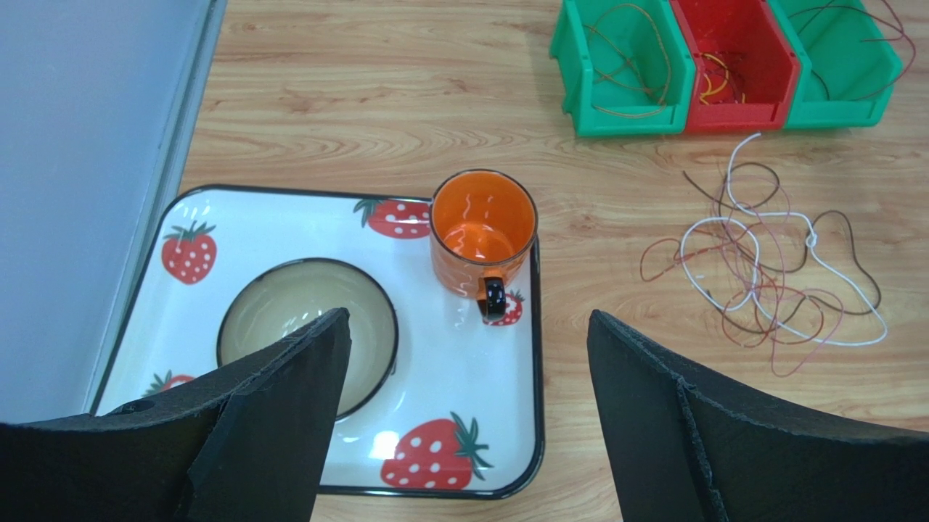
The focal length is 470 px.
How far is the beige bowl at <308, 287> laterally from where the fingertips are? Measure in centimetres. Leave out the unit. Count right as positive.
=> -13
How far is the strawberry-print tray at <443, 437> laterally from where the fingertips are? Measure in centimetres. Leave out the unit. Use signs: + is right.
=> -2
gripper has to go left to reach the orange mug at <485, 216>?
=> no
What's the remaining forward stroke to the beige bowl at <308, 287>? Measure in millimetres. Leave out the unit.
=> 144
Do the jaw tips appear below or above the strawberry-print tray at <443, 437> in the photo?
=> above
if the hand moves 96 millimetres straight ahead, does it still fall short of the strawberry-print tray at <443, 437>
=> no
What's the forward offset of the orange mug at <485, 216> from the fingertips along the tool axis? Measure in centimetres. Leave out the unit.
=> 24
